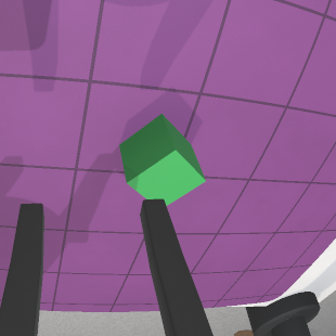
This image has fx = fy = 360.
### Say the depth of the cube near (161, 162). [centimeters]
About 16.5 cm

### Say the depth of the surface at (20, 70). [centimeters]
About 14.7 cm

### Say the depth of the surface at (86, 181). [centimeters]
About 20.2 cm

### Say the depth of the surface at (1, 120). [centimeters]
About 16.2 cm

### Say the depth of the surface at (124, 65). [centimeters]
About 15.9 cm

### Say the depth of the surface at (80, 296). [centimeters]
About 29.5 cm

